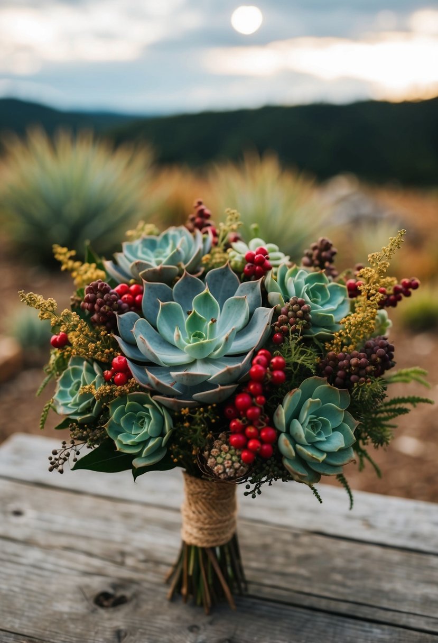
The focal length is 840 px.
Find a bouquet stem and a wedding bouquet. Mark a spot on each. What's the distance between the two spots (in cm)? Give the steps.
Bouquet stem: at (207, 547), depth ~ 75.3 cm
Wedding bouquet: at (222, 371), depth ~ 59.2 cm
Offset across the image ~ 16.7 cm
Depth offset = 75.3 - 59.2 = 16.1 cm
Total distance = sqrt(offset across the image**2 + depth offset**2) = sqrt(16.7**2 + 16.1**2) = 23.2 cm
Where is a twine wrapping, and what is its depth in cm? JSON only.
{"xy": [208, 512], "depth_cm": 73.9}
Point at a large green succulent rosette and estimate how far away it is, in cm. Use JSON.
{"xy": [195, 336], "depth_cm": 63.5}
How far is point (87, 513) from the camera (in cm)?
89.1
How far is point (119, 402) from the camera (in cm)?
62.8
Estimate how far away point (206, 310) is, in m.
0.643
